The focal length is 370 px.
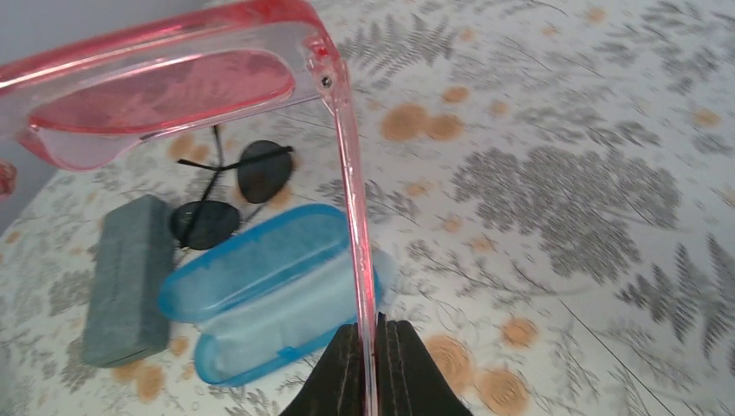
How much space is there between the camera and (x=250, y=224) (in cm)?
36.7

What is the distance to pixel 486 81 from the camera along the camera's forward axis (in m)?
0.350

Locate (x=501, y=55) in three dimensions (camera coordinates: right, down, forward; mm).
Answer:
(128, -150, 358)

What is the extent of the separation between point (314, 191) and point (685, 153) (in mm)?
295

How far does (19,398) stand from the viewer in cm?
36.7

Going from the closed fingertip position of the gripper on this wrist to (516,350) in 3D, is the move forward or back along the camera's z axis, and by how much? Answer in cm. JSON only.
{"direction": "forward", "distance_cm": 14.6}

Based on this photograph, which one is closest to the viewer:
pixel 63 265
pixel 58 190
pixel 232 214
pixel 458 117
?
pixel 458 117

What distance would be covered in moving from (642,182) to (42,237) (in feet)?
2.158

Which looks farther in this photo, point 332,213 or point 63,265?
point 63,265

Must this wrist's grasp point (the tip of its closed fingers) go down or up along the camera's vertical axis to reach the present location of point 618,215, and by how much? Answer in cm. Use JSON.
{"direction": "up", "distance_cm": 3.1}

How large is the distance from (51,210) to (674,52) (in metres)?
0.720

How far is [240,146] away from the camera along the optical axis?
42.7 cm

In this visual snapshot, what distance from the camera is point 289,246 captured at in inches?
11.59

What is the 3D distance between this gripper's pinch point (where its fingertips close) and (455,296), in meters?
0.187

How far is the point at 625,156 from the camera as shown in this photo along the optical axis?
10.80 inches

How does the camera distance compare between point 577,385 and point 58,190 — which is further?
point 58,190

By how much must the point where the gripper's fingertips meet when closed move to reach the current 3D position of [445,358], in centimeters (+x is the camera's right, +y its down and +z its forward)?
(5.1, 6.7, 15.9)

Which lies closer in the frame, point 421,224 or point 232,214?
point 421,224

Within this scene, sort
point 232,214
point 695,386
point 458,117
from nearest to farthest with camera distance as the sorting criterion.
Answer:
point 695,386 < point 458,117 < point 232,214

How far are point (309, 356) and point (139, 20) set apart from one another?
627 mm

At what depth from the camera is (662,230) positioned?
0.244 meters

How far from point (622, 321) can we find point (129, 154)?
22.37 inches

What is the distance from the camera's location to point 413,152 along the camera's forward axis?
0.341 m

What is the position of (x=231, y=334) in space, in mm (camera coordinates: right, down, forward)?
(-118, 105, 317)

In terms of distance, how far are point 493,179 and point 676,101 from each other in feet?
0.481

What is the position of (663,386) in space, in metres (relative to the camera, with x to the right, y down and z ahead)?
(0.167, 0.099, 0.209)

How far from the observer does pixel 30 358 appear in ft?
1.268
